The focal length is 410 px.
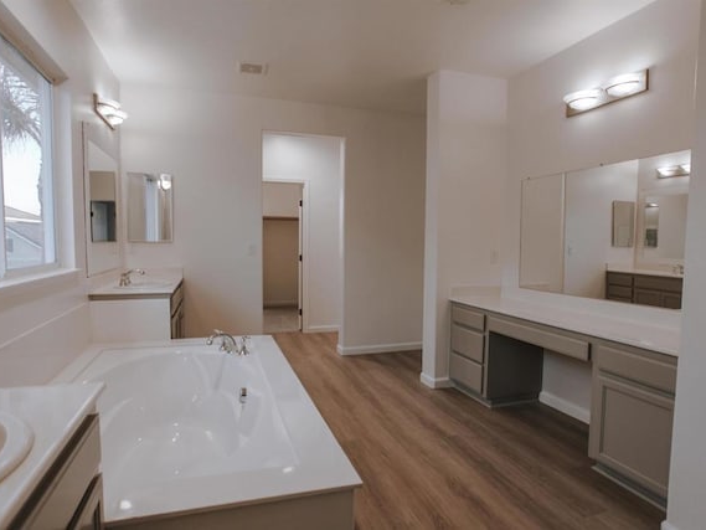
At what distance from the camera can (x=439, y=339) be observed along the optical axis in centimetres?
347

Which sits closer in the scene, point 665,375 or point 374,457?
point 665,375

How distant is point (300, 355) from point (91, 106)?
2.90 metres

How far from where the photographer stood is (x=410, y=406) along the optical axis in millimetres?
3102

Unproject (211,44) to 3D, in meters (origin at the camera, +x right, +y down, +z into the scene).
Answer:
(-1.02, -1.59, 2.92)

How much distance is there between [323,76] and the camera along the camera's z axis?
3488 mm

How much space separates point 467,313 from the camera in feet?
10.7

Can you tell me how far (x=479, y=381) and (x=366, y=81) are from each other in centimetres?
266

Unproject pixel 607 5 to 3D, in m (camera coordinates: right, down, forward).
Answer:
(1.49, -1.53, 2.46)

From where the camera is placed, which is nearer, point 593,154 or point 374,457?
point 374,457

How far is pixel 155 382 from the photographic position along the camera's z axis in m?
2.47

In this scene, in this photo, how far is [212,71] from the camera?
340 cm

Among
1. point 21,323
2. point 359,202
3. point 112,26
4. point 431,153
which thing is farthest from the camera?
point 359,202

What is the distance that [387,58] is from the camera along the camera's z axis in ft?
10.3

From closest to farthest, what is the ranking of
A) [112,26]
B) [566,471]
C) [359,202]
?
[566,471]
[112,26]
[359,202]

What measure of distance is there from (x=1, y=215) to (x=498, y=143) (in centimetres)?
342

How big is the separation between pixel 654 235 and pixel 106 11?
3.56m

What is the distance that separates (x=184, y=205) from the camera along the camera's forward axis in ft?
12.7

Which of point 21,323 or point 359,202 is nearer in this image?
point 21,323

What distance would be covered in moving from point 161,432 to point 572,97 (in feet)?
11.1

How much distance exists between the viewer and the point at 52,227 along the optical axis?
89.9 inches

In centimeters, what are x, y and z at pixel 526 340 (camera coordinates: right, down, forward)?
(113, 49, 271)

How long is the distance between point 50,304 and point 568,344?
9.21 feet
